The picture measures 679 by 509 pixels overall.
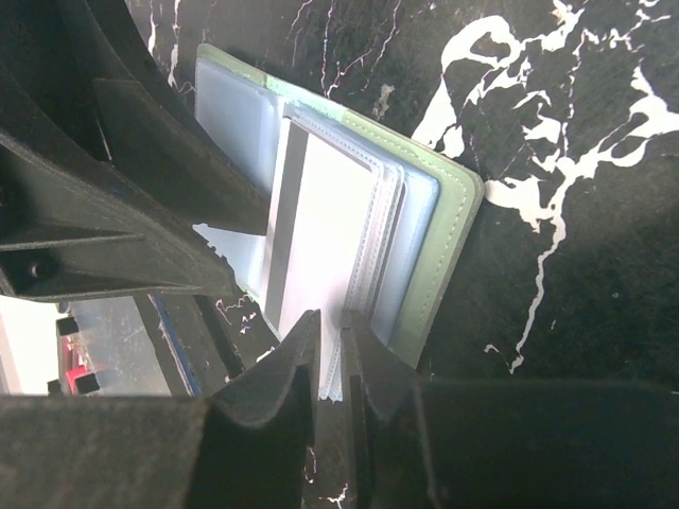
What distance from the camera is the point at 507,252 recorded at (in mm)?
119

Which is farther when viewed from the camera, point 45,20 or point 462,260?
point 45,20

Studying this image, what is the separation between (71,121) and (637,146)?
0.175m

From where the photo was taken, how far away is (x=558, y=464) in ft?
0.114

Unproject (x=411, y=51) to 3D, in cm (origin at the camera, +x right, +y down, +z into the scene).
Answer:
(2.0, -5.7, 13.0)

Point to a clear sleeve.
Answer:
(331, 323)

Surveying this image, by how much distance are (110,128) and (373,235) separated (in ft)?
0.384

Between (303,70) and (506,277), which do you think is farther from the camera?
(303,70)

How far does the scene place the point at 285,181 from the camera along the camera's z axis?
17.0 cm

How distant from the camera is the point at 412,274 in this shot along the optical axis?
13.6cm

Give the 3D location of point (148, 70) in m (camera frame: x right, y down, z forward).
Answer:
(-0.075, -0.072, 0.178)

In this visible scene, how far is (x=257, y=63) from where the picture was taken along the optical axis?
0.190 m

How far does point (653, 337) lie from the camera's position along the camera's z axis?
96mm

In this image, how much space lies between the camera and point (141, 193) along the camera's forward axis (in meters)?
0.155

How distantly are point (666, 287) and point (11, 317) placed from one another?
2.580 meters

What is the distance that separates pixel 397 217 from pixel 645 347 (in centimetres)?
6.7

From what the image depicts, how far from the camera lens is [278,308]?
0.192m

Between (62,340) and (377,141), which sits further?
(62,340)
